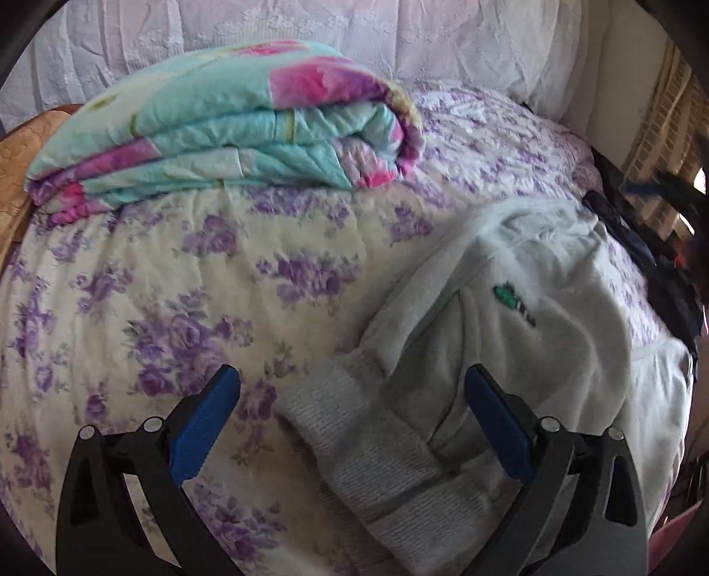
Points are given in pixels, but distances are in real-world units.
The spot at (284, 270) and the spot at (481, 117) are 63.6 cm apart.
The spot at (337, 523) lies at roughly 8.9 cm from the camera.
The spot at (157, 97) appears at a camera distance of 14.5 cm.
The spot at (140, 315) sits 12.3 cm from the camera.
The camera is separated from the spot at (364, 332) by 15.1 cm.
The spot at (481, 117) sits 50.3 cm from the camera.
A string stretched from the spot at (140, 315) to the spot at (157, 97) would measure 19.1 cm.
